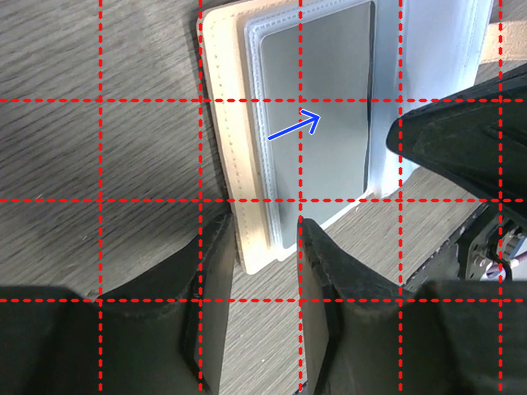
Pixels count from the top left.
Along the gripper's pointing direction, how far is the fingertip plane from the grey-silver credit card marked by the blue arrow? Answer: 3.3cm
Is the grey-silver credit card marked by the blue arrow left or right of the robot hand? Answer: right
